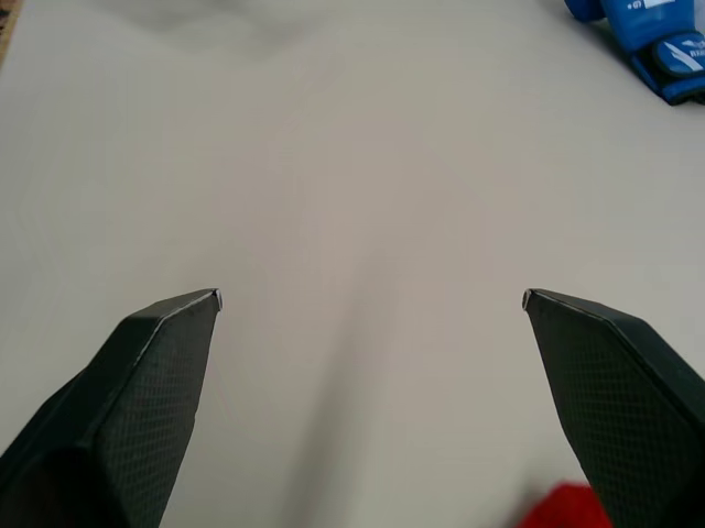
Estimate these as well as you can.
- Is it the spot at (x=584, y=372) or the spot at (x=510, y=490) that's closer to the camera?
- The spot at (x=584, y=372)
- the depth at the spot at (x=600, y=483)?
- 0.071 meters
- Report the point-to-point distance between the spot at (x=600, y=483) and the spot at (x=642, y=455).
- 0.013 meters
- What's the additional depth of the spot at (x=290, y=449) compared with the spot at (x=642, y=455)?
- 0.093 meters
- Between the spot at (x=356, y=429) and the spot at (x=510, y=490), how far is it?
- 0.061 meters
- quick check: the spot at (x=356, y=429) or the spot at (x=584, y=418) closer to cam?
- The spot at (x=584, y=418)
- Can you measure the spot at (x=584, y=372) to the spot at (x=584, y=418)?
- 0.008 meters
